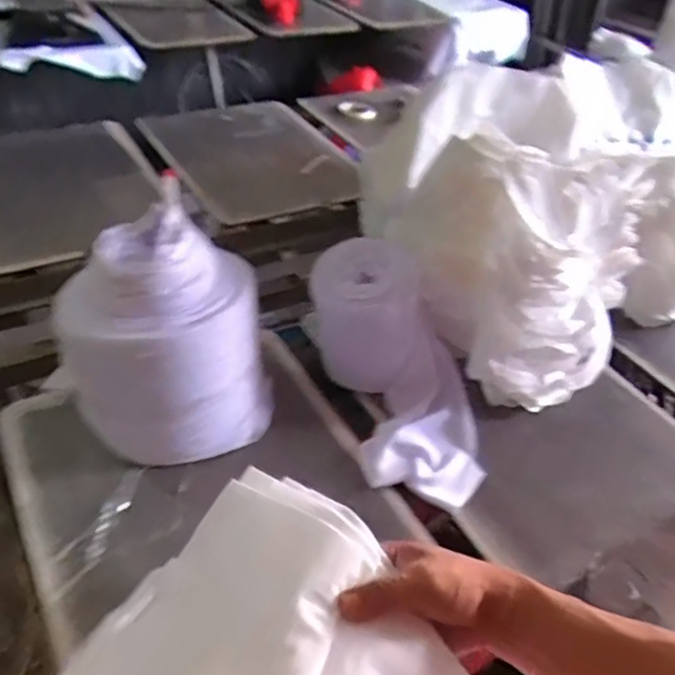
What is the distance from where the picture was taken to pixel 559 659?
0.435 meters

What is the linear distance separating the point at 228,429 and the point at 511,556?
0.376 meters

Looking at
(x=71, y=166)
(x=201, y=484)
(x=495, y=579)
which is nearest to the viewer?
(x=495, y=579)

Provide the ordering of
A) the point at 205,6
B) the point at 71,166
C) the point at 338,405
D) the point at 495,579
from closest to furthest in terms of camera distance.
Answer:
the point at 495,579
the point at 338,405
the point at 71,166
the point at 205,6

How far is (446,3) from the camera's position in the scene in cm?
260.4

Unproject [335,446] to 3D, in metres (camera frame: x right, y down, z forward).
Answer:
(-0.003, 0.145, 0.830)

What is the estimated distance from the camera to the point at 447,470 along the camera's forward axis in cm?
79.1

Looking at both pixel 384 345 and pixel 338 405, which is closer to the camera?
pixel 384 345

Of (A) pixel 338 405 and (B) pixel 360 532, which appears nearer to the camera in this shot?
(B) pixel 360 532

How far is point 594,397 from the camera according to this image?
2.958 feet

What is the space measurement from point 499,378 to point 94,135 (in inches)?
42.55

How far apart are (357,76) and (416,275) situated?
84.53 inches

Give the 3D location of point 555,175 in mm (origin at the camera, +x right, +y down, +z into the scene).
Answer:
(281, -210, 805)

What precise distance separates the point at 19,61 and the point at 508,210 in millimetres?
1690

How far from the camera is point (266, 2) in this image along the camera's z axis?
7.597 ft

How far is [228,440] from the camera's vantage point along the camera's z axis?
0.785 meters

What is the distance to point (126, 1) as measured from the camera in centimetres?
213.2

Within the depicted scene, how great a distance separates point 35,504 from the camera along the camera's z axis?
0.738 meters

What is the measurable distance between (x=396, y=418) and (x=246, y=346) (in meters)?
0.238

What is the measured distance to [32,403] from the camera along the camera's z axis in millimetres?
824

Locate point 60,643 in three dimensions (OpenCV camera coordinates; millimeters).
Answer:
(-279, 308, 627)

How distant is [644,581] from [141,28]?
2.370 m
